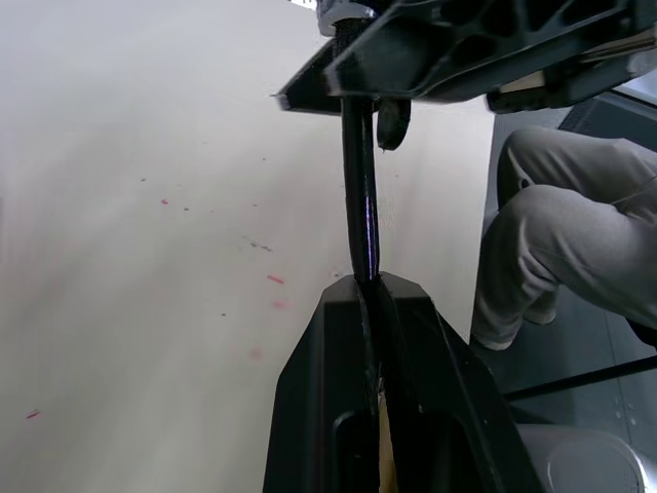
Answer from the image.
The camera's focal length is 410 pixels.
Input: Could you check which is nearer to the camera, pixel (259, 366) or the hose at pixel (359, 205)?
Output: The hose at pixel (359, 205)
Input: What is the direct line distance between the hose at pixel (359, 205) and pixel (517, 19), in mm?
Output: Around 44 mm
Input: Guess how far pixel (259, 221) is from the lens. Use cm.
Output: Around 30 cm
